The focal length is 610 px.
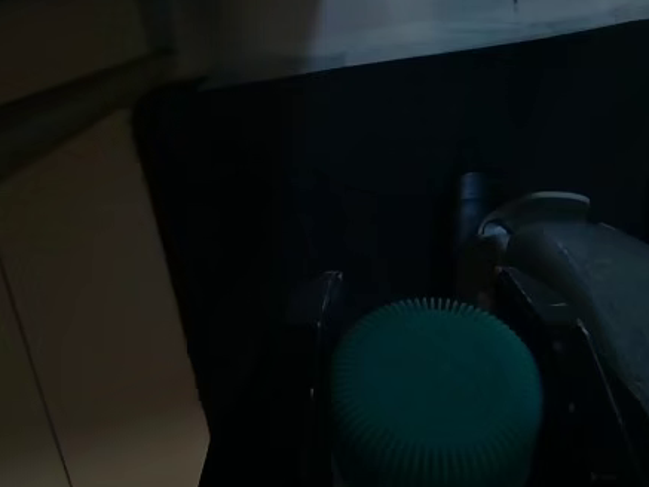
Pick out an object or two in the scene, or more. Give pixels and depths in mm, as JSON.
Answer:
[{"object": "ribbed teal cap", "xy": [437, 404], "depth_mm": 72}]

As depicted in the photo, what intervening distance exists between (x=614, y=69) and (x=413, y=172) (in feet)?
0.751

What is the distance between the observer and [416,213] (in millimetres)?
631

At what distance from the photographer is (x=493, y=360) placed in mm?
76

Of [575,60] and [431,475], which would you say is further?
[575,60]

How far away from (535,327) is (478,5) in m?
0.564

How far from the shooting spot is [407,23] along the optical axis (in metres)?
0.588

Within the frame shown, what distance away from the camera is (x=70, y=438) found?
0.762 metres

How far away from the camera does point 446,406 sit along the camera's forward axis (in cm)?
7.2

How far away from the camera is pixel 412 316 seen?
0.081m

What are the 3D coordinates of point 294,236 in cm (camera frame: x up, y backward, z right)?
(0.8, -65.9, -3.0)

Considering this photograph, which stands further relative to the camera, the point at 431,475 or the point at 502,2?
the point at 502,2

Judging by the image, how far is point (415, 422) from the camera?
71 millimetres

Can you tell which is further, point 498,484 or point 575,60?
point 575,60

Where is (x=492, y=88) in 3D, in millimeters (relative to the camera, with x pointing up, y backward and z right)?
(159, -599, 172)

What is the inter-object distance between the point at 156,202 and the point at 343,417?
24.39 inches

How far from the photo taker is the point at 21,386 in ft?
2.488

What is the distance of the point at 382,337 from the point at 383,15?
0.565 metres
